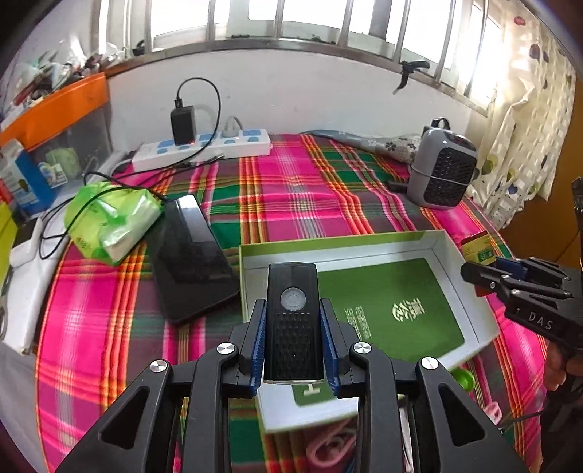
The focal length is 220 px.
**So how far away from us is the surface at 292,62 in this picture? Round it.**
34 centimeters.

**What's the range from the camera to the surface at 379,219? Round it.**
28 centimeters.

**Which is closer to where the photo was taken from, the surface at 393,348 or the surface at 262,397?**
The surface at 262,397.

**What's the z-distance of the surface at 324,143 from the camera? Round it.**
43 centimeters.

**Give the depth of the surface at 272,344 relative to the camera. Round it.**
10 centimeters.

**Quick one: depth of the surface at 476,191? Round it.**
43 centimeters.

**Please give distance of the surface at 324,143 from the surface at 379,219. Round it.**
24 centimeters.

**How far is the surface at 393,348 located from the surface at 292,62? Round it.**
50 centimeters.

